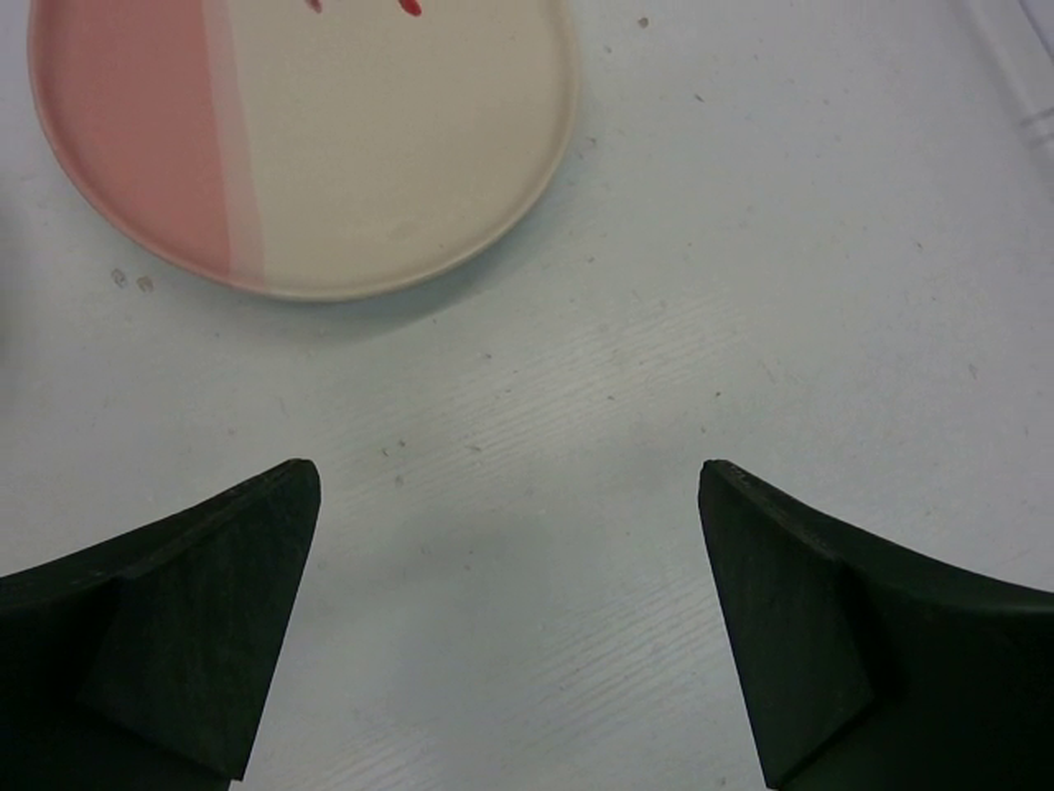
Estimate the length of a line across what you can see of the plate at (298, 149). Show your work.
True size ≈ 19.2 cm
Edges: (53, 149), (565, 149)
Apparent size = 565 − 53 = 512 px
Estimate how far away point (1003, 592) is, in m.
0.073
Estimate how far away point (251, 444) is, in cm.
26.1
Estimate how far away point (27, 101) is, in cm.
27.1
